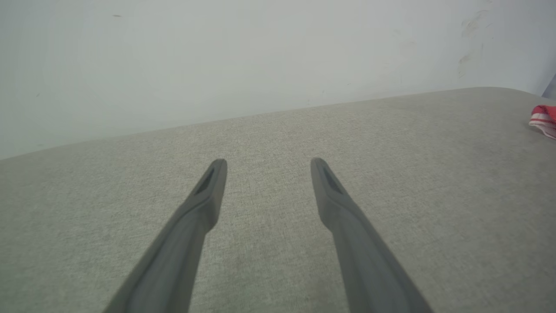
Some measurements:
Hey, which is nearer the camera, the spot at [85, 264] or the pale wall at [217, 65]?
The spot at [85, 264], it seems.
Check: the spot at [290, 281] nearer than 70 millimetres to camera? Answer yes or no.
no
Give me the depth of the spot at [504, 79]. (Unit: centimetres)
Somewhere near 66.7 centimetres.
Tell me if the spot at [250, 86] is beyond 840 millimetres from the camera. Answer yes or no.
no
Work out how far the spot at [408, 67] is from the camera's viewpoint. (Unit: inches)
About 22.2 inches.
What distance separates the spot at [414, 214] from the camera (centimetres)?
I'd say 17.1 centimetres.
